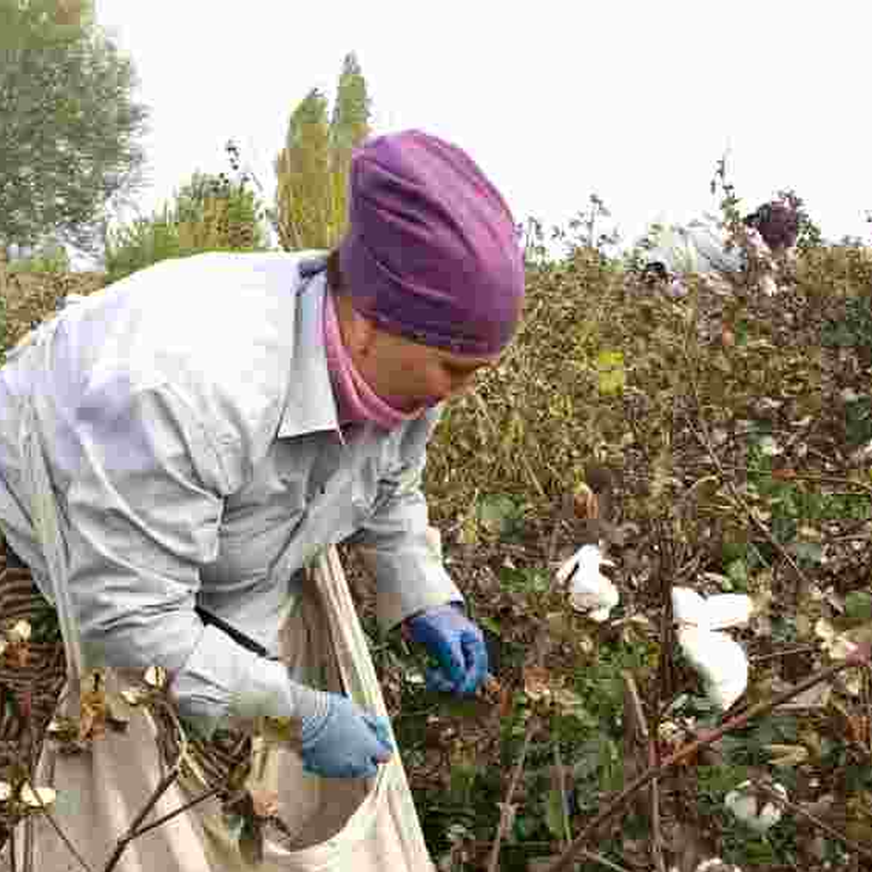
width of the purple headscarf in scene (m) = 0.18
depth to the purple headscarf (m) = 1.91
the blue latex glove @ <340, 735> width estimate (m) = 0.09
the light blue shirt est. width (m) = 0.47
